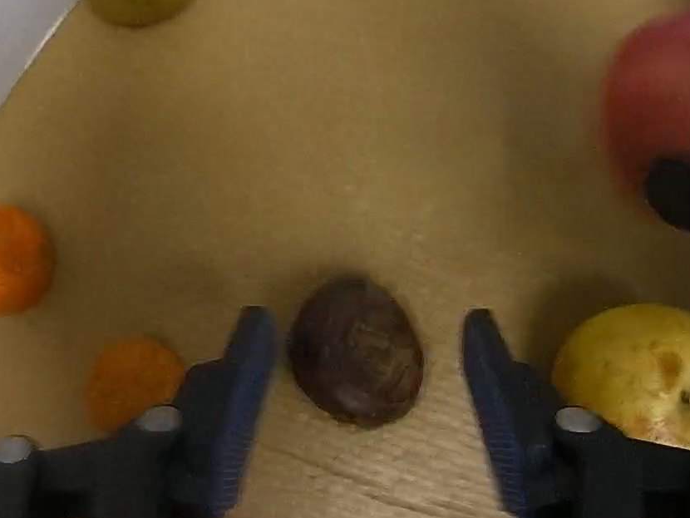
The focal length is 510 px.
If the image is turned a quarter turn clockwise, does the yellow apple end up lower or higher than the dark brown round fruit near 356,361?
lower

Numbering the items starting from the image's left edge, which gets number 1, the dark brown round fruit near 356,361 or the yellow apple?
the dark brown round fruit

